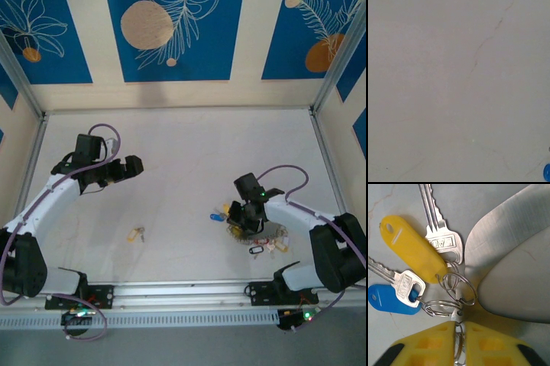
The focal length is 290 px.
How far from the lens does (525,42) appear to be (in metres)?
0.355

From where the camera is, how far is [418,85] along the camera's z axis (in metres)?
0.263

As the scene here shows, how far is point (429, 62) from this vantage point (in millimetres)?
271

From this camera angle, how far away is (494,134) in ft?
1.060

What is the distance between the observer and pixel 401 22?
252 millimetres

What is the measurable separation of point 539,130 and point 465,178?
12.3 centimetres

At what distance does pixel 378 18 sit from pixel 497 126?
0.173 m

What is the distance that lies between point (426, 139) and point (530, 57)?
17.1cm

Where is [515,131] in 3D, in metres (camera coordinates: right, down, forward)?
(0.063, 0.046, 0.343)

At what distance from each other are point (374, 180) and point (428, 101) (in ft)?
0.275

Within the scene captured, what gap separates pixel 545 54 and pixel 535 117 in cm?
8.2

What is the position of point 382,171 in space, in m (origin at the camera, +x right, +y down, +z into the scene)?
(-0.065, 0.068, 0.242)

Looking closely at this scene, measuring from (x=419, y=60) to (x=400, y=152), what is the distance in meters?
0.084

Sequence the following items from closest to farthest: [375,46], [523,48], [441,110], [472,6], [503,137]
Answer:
[375,46] → [441,110] → [472,6] → [503,137] → [523,48]

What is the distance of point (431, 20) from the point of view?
272mm

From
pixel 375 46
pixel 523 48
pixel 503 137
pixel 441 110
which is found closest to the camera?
pixel 375 46

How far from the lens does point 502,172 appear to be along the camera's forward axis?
0.330 m

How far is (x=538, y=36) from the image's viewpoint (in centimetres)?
37.1

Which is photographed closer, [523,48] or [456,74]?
[456,74]

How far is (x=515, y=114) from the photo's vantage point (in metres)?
0.343

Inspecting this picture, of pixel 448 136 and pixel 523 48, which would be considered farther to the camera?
pixel 523 48

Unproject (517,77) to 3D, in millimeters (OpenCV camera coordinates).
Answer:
(68, -17, 346)
